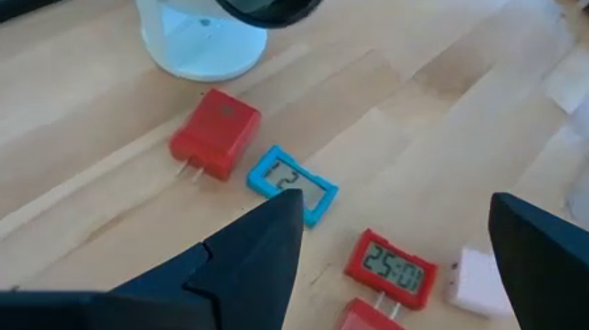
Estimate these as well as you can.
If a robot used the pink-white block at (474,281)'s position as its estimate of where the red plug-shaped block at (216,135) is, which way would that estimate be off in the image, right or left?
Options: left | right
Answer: right
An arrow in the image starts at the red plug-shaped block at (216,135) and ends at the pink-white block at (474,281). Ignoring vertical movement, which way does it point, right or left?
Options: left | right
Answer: right
